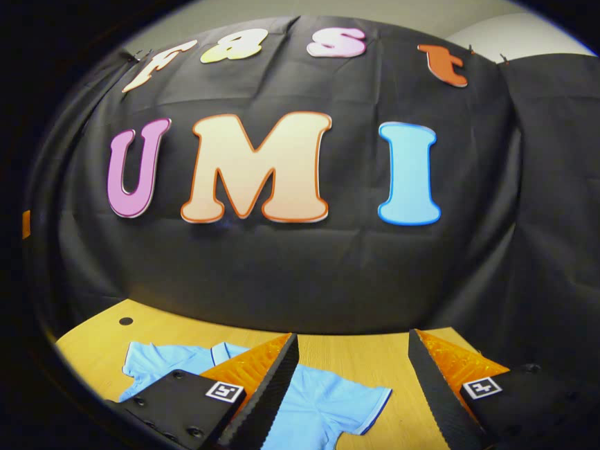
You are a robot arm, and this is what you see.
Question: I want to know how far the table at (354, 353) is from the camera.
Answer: Around 16.7 in.

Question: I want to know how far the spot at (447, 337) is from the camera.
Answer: Around 16.3 in.

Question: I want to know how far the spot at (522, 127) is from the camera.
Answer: Around 16.8 in.

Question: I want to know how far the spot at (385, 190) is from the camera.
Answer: Around 18.8 in.

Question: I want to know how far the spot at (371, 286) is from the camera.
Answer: Around 19.2 in.

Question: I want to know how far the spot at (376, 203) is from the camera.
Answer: Around 18.8 in.

